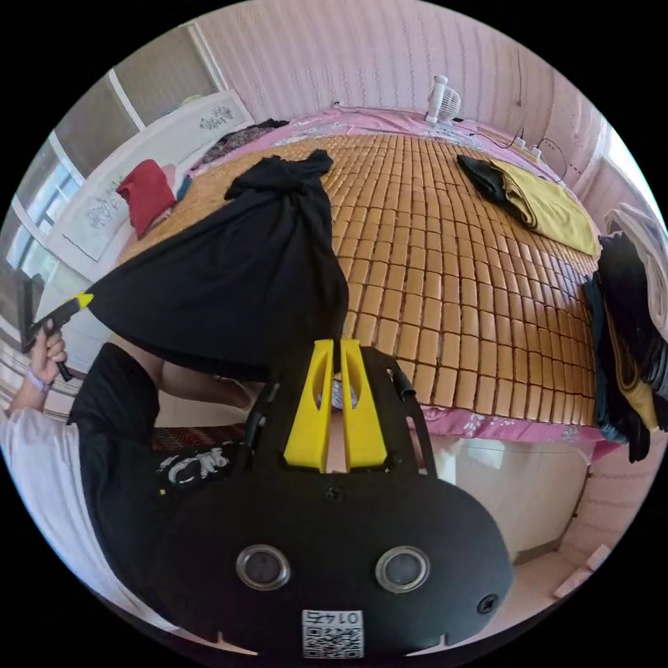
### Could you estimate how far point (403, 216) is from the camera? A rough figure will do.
0.31 m.

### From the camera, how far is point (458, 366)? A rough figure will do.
0.21 m.

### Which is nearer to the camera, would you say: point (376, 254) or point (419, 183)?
Point (376, 254).

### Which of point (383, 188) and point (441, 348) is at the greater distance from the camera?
Point (383, 188).

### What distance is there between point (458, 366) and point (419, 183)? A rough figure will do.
0.43 m.

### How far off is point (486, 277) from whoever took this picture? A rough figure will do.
0.24 m.

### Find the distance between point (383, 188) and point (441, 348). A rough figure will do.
0.37 m.

